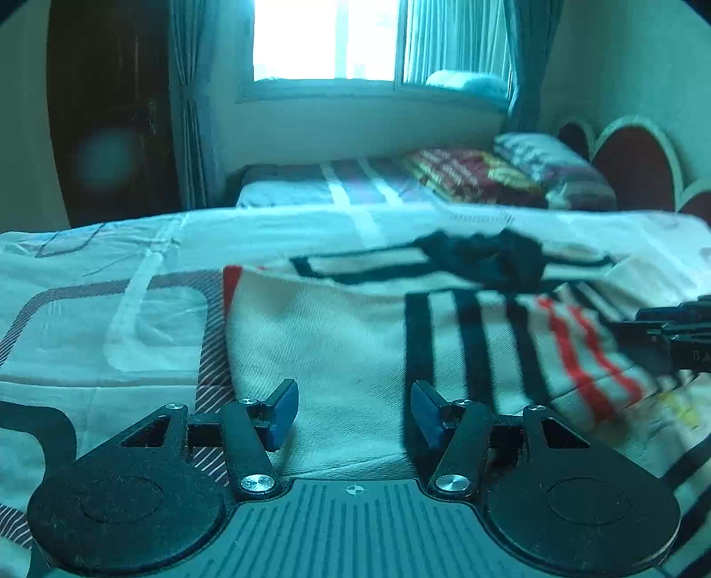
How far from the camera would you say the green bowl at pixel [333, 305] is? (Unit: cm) I can't spot any green bowl.
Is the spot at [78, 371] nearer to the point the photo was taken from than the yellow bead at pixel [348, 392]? I can't spot any yellow bead.
Find a bed and give the pixel. [111, 320]
